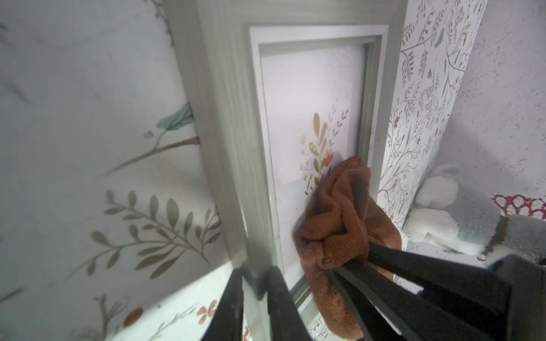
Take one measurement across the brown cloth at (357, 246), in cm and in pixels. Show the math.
Physical size ≈ 7.6 cm
Edges: (304, 271), (396, 229)
Size in the image = √((396 − 304)² + (271 − 229)²) = 101 px
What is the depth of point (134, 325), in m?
0.08
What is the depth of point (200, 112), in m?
0.07
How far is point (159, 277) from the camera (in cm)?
7.8
